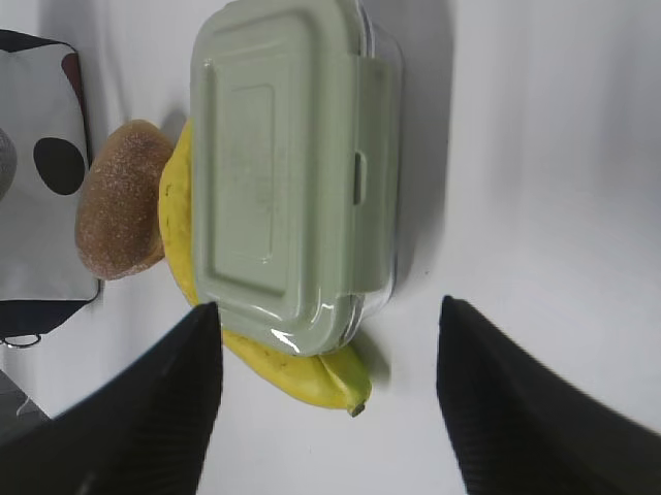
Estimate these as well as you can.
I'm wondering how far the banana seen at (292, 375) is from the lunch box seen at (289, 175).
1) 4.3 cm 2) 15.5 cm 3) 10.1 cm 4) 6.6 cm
3
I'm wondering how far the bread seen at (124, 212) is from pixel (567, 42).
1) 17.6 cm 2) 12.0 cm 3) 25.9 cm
3
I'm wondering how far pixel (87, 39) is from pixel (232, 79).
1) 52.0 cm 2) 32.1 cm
2
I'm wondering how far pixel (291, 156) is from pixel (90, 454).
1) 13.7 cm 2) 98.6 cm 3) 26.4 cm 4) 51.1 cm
1
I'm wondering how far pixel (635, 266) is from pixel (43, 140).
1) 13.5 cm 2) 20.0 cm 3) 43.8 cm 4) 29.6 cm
3
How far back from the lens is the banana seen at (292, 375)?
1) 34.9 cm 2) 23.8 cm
2
